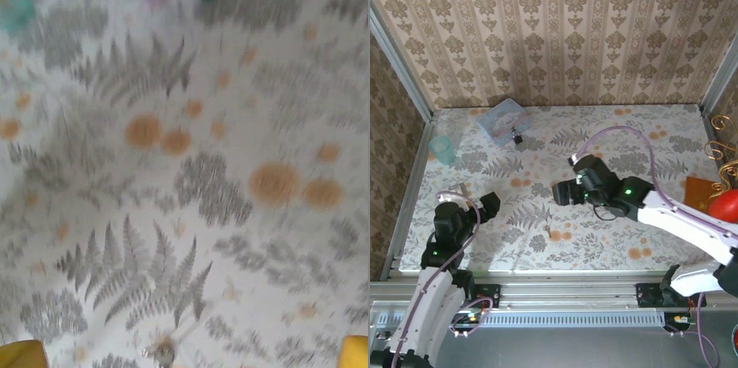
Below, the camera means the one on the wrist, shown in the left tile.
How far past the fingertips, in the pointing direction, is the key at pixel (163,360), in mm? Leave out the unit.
151
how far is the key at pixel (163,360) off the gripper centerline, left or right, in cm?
left by 2.1
